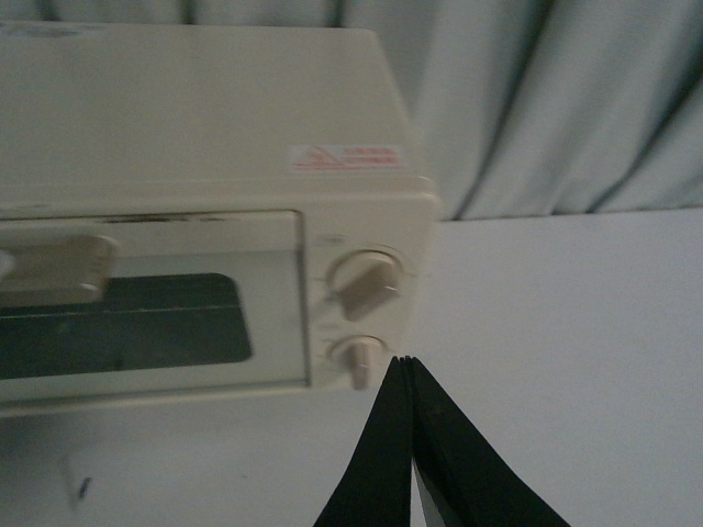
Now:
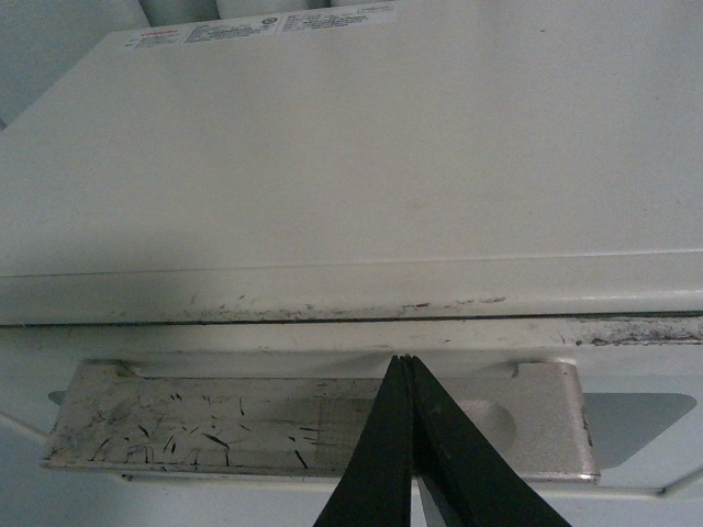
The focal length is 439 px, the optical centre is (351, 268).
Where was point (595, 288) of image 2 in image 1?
[95, 200]
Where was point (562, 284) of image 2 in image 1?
[78, 199]
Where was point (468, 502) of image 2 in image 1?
on the gripper
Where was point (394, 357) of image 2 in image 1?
on the gripper
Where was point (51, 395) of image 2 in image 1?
out of view
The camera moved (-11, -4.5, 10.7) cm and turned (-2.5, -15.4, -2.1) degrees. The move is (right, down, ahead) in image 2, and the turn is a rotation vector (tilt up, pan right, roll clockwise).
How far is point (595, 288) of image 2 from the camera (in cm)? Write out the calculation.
Same point in image 1: (95, 200)
Lens distortion: small
Without the rotation = (95, 200) rotated by (2.5, 15.4, 2.1) degrees = (236, 182)
Disparity in x = 236 - 595 = -359 px
Pixels from centre = 236 - 351 = -115 px
Depth = (focal length * move right - pixels from centre * move ahead) / disparity = (439 * (-11) - (-115) * 10.7) / (-359) = (-4829 - (-1230.5)) / (-359) = -3598.5 / (-359) = 10.0 cm
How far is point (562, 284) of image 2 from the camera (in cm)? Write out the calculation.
Same point in image 1: (78, 199)
Lens distortion: small
Without the rotation = (78, 199) rotated by (2.5, 15.4, 2.1) degrees = (222, 181)
Disparity in x = 222 - 562 = -340 px
Pixels from centre = 222 - 351 = -129 px
Depth = (focal length * move right - pixels from centre * move ahead) / disparity = (439 * (-11) - (-129) * 10.7) / (-340) = (-4829 - (-1380.3)) / (-340) = -3448.7 / (-340) = 10.1 cm
